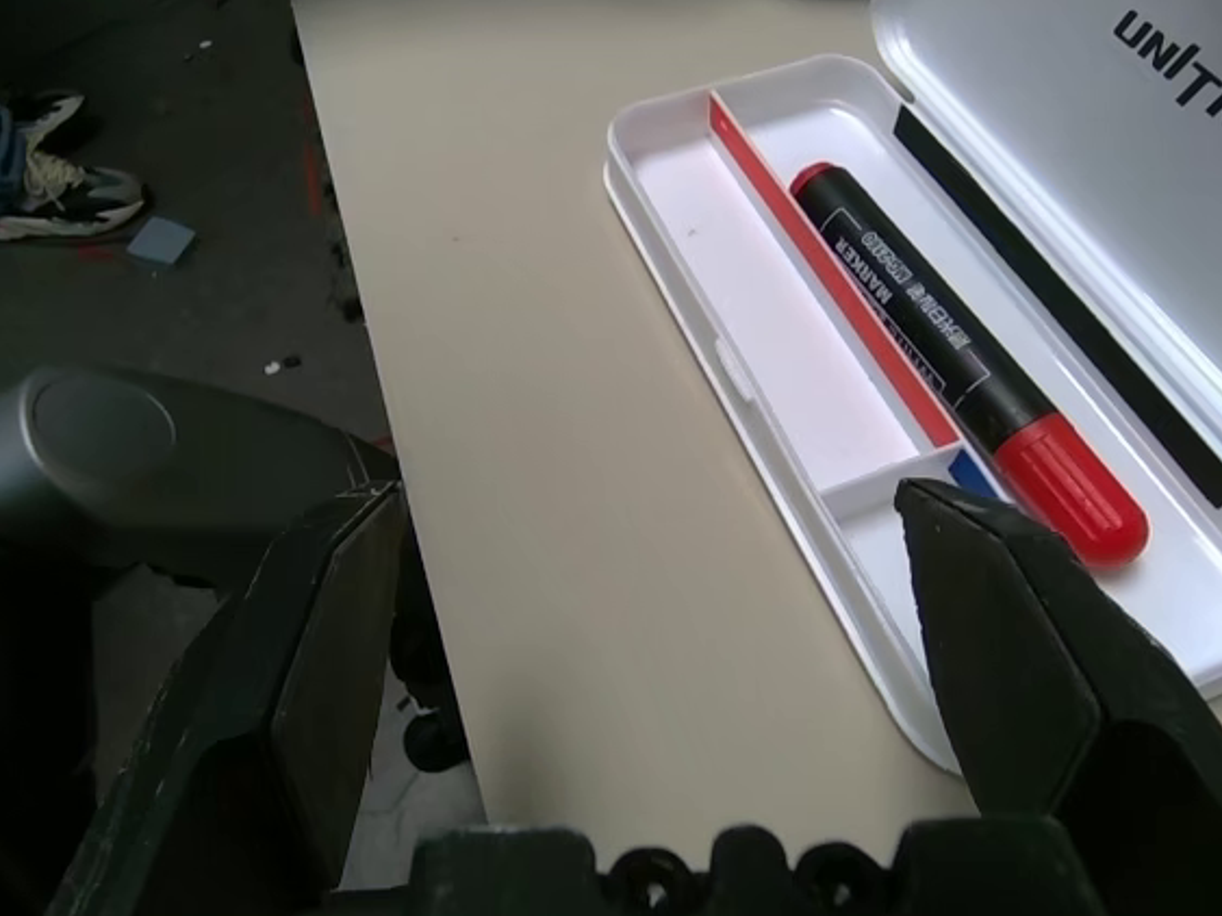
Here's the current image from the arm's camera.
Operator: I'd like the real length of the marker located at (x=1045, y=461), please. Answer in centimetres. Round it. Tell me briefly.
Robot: Probably 12cm.
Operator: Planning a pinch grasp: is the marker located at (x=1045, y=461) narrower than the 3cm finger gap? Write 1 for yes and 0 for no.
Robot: 1
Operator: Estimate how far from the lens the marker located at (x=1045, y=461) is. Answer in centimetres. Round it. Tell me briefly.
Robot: 18cm.
